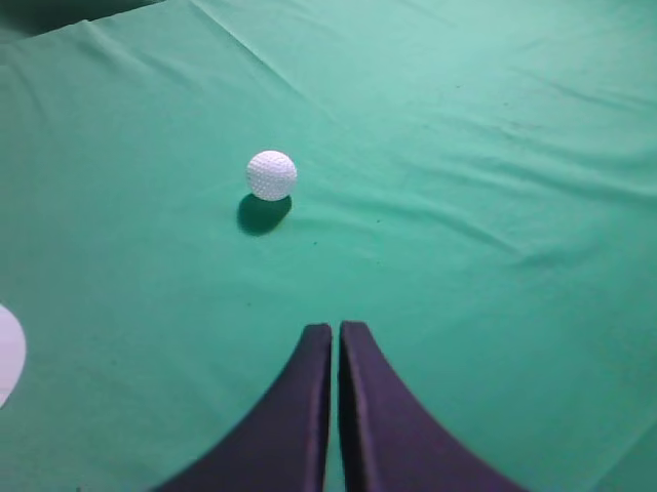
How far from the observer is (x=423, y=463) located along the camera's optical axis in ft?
0.22

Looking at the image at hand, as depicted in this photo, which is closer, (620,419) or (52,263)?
(620,419)

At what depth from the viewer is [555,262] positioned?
1.182 feet

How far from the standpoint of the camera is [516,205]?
399 mm

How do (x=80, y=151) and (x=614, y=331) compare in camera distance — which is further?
(x=80, y=151)

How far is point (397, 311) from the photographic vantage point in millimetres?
335

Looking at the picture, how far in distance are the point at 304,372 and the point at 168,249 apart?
0.31m

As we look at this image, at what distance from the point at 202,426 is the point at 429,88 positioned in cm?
38.3

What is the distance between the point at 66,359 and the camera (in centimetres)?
31.6

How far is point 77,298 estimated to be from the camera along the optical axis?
1.137 ft

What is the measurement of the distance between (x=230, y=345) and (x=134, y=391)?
0.197 ft

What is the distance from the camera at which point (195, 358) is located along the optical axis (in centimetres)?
31.5

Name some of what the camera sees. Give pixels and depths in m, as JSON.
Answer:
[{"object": "golf ball", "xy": [272, 175], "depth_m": 0.381}, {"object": "white plate", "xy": [8, 353], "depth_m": 0.316}]

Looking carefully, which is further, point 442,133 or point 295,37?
point 295,37

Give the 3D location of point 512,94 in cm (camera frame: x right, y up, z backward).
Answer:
(18.2, 13.3, -50.4)

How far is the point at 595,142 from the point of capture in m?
0.45

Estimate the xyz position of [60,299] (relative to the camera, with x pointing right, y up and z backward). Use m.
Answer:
(-0.183, -0.049, -0.346)

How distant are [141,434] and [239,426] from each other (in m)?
0.24
